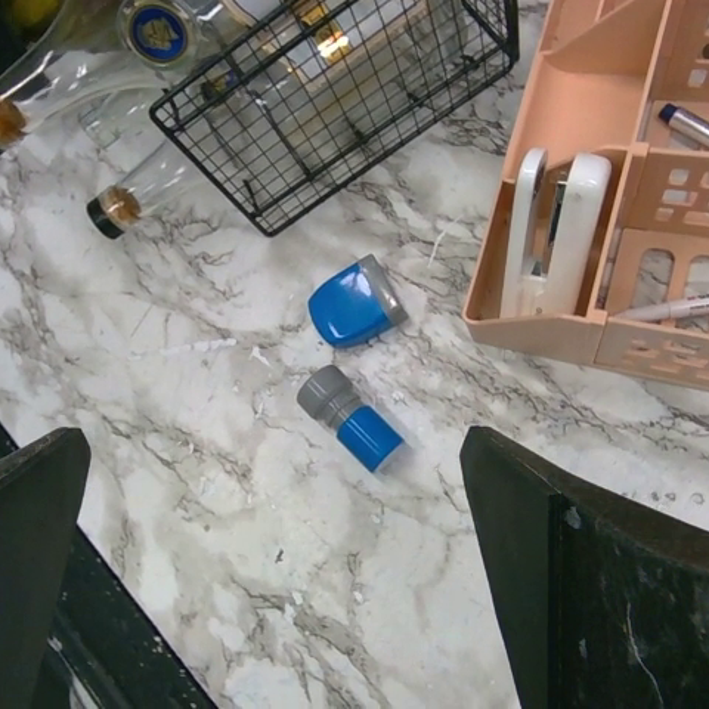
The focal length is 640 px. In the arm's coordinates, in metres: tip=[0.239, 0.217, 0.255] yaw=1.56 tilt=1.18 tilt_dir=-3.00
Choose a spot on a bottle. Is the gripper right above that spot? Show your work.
Bottle: pixel (76, 67)
Going straight down, the gripper lands at: (438, 500)
Error right in the picture ≈ -0.141 m
Error up in the picture ≈ 0.206 m
Picture right, in the arm's axes = (cos(yaw), sin(yaw)) = (cos(1.56), sin(1.56)) = (0.011, 1.000)
Picture up, in the arm's axes = (-sin(yaw), cos(yaw)) = (-1.000, 0.011)
Move = error right · picture right + error up · picture up = -0.141 · (0.011, 1.000) + 0.206 · (-1.000, 0.011) = (-0.208, -0.139) m
Goal = tip + move = (0.239, 0.217) + (-0.208, -0.139) = (0.031, 0.078) m
Length of the move = √((-0.208)² + (-0.139)²) = 0.250 m
Lined up (within 0.02 m)? 0.250 ≥ 0.02, so no
